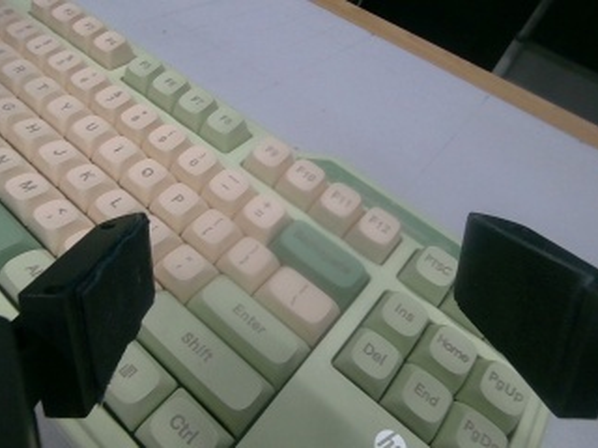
In terms of distance to the camera, which is greater: the keyboard at [185, 187] or point [314, 415]? Answer in a sentence.
Answer:
Checking the keyboard at [185, 187] against point [314, 415], the farther from the camera turns out to be the keyboard at [185, 187].
From the camera, how far is point [165, 152]? Roughly is fine. Tell me briefly.
Answer:
From the lens, point [165, 152] is about 0.17 m away.
is the camera less than 0.3 m away from point [236, 361]
Answer:
yes
Give the range difference of point [406, 223] relative to point [178, 420]. Roughly is fine. Answer in a sentence.
Answer:
The additional distance from the camera to point [406, 223], beyond point [178, 420], is 0.07 m.
